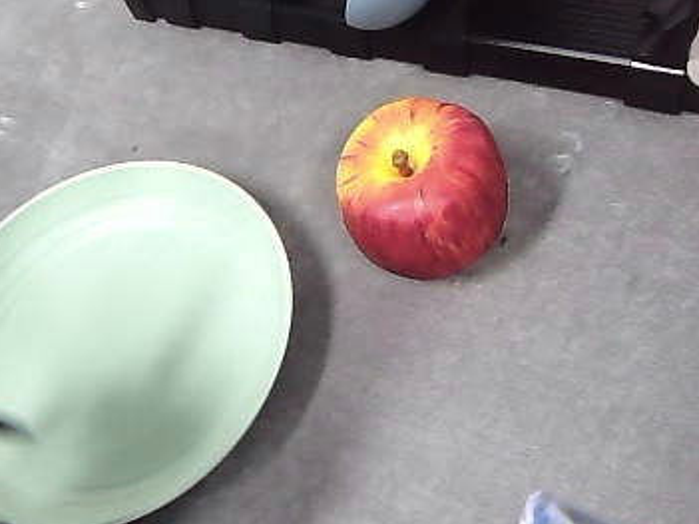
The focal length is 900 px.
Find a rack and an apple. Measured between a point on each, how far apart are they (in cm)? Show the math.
Rack: at (566, 10), depth ≈ 43.8 cm
Apple: at (425, 188), depth ≈ 35.1 cm
Offset across the image ≈ 13.3 cm
Depth offset = 43.8 - 35.1 = 8.7 cm
Straight-line distance = sqrt(offset across the image^2 + depth offset^2) = sqrt(13.3^2 + 8.7^2) = 15.9 cm
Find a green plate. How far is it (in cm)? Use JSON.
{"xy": [118, 339], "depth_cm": 45.2}
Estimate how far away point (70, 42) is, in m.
0.574
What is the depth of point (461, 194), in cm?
34.8
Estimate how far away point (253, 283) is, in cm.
42.5
